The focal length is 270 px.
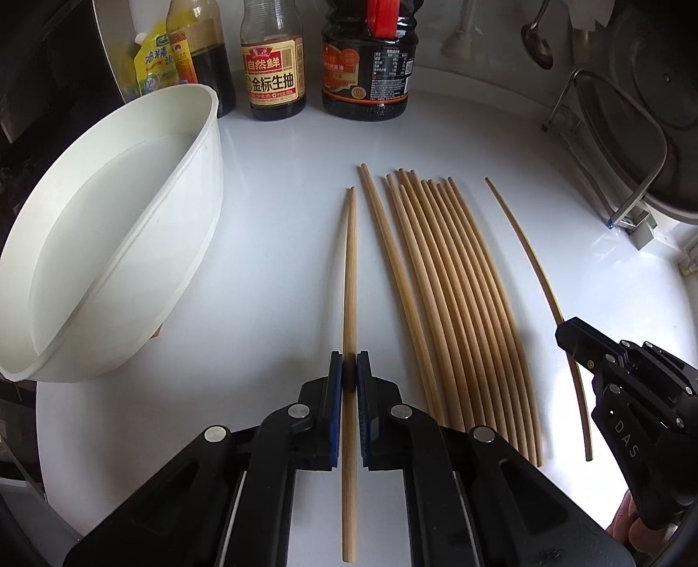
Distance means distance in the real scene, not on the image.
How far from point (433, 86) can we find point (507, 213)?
26.0cm

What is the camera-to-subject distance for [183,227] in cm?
11.9

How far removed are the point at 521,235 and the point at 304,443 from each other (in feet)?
0.721

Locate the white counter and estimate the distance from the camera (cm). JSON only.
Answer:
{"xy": [279, 244], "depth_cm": 17.9}

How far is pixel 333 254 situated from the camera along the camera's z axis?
0.177 m

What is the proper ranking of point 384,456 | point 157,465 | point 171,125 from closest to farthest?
point 384,456, point 157,465, point 171,125

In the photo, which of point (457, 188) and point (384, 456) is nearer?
point (384, 456)

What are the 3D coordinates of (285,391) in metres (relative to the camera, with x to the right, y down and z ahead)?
(-0.036, 0.056, 0.138)

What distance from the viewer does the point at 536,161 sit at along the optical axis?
25.4cm

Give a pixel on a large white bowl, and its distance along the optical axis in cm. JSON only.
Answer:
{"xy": [130, 217], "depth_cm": 15.7}

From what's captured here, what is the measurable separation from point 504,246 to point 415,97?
0.260 meters

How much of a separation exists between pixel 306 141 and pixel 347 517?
0.297 m

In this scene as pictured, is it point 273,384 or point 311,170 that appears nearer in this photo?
point 273,384

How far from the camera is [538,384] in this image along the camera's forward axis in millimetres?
142

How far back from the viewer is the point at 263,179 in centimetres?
20.7

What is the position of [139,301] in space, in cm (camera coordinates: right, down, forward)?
(-10.7, 0.5, 10.6)

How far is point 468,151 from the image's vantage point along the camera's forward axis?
241 millimetres

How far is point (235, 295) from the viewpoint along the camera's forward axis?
0.530ft

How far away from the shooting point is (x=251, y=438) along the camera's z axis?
70mm
